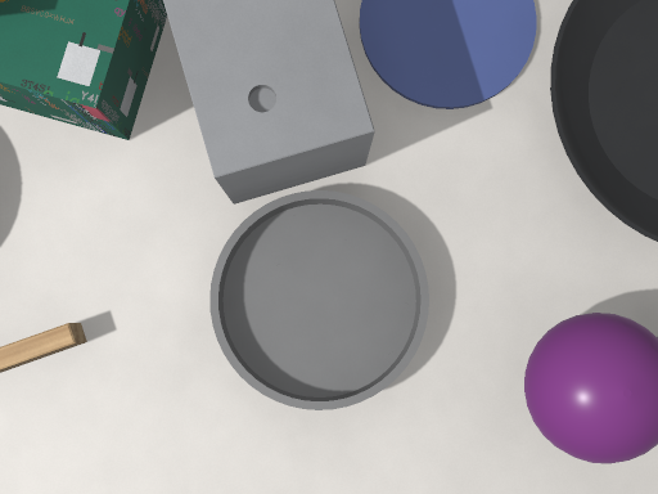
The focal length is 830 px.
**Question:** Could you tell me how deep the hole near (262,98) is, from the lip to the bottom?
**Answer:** 0.2 inches

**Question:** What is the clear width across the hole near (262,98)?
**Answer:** 0.5 inches

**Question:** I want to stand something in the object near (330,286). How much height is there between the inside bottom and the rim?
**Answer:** 0.6 inches

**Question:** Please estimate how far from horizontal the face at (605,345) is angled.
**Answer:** 37°

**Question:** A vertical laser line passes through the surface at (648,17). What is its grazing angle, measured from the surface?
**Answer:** 90°

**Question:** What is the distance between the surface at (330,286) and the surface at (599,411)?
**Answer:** 5.4 inches

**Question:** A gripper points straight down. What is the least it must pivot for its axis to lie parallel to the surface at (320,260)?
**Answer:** 90°

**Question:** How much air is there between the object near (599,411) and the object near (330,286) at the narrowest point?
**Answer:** 1.9 inches

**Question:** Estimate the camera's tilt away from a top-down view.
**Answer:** 5°

